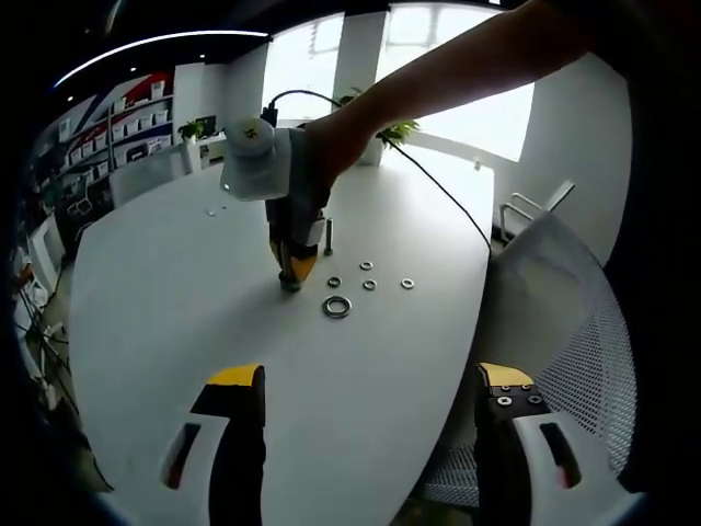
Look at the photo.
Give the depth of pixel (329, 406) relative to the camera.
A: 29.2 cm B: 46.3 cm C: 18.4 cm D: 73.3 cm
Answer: C
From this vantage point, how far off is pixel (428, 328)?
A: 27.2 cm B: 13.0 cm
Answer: A
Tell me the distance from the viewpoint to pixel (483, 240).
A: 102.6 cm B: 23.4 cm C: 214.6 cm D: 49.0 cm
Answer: D
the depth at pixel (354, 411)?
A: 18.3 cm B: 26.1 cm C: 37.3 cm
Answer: A
